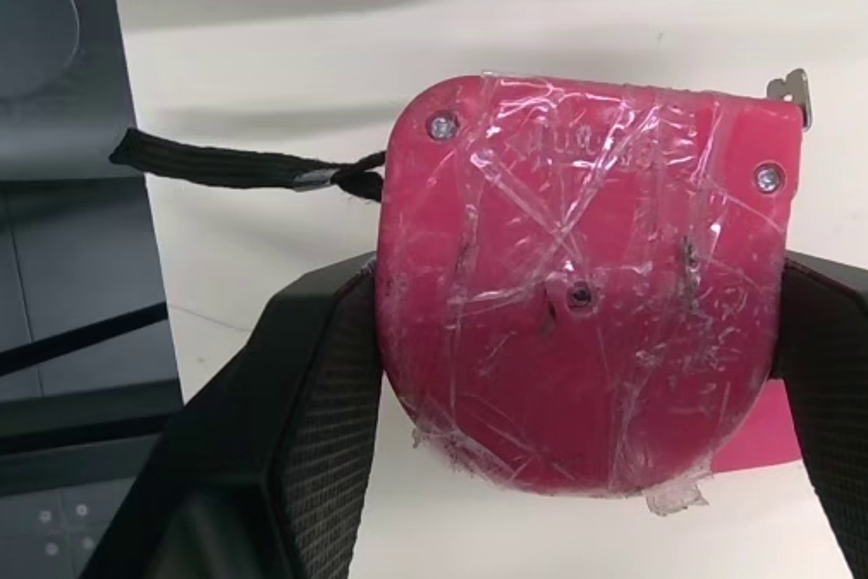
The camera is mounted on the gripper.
The thin black strap located at x=203, y=165 or the pink plastic tape measure, farther from camera? Tell me briefly.
Answer:
The thin black strap is deeper.
the pink plastic tape measure broader than 5 in
Reply YES or NO.
Answer:
NO
